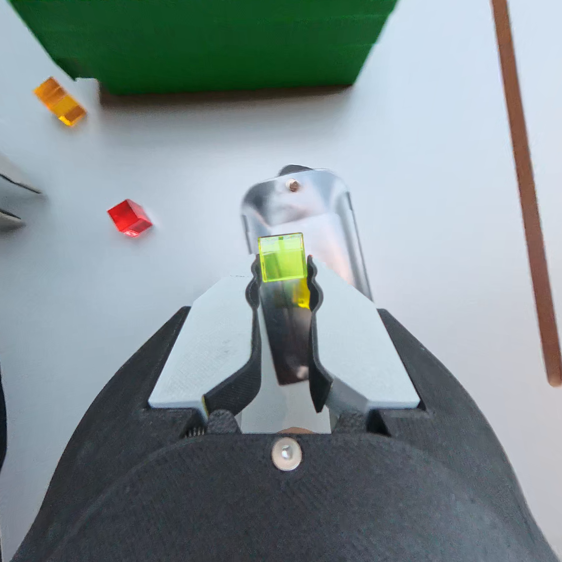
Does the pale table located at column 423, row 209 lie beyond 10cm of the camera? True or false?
True.
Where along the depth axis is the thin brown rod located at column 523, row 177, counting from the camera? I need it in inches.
The thin brown rod located at column 523, row 177 has a depth from the camera of 10.5in.
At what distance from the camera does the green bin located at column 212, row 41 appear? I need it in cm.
Measured from the camera, the green bin located at column 212, row 41 is 21.2cm away.
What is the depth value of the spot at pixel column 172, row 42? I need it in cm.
The spot at pixel column 172, row 42 sits 21.2cm from the camera.
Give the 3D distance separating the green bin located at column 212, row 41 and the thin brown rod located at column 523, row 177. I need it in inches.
The direct distance between the green bin located at column 212, row 41 and the thin brown rod located at column 523, row 177 works out to 13.2in.
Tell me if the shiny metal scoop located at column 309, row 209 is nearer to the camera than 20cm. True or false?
False.
